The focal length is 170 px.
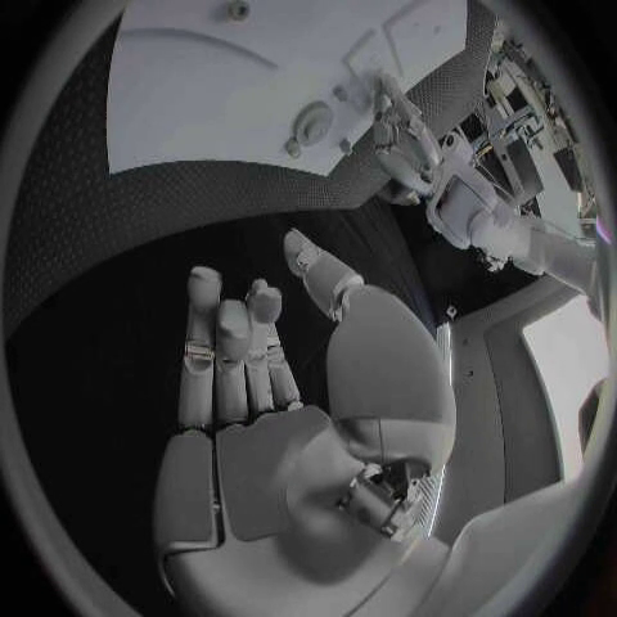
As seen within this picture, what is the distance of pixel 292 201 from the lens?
39.2 centimetres

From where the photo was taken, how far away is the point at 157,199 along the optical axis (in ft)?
0.51

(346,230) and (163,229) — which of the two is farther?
(346,230)

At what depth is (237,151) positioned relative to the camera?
17.9 cm

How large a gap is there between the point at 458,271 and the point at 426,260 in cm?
73.8

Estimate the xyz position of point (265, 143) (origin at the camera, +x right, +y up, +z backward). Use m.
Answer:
(-0.052, 0.181, -0.193)

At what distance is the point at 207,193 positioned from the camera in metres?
0.21

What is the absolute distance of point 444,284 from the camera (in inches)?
114.40

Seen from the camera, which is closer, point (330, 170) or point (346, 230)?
point (330, 170)

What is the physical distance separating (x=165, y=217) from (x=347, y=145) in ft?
1.06

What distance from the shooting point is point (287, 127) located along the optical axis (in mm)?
188

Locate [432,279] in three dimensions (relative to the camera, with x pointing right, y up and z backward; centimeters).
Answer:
(268.3, 47.3, -299.9)

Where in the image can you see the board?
(206, 104)

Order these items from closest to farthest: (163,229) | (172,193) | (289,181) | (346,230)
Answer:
(172,193)
(163,229)
(289,181)
(346,230)

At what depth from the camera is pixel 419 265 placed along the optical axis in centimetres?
303.5

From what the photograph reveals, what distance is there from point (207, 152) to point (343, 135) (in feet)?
0.79

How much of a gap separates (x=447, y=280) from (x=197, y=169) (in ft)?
13.49

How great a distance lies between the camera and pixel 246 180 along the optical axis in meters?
0.24
